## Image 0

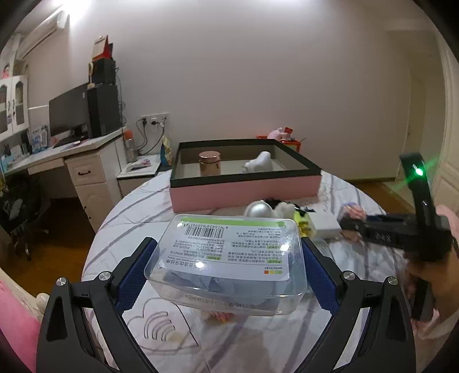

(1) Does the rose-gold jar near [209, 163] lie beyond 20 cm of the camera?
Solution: yep
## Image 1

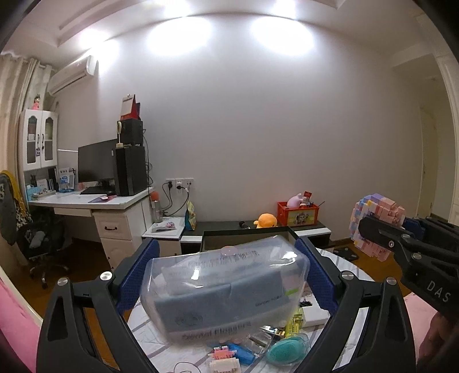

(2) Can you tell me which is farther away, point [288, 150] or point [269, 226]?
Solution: point [288, 150]
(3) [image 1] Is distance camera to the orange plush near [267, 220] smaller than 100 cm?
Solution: nope
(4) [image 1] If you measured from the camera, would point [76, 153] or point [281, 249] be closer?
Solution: point [281, 249]
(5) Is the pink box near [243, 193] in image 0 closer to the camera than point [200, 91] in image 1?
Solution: yep
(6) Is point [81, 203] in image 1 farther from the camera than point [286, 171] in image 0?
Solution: yep
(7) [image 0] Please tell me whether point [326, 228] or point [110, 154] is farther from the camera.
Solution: point [110, 154]
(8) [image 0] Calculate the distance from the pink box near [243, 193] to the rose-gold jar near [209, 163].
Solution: 10.9 cm
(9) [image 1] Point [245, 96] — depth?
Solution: 137.7 cm
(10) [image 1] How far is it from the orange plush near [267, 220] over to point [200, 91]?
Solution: 120.7 cm
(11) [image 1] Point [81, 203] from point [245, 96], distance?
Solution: 158.1 cm
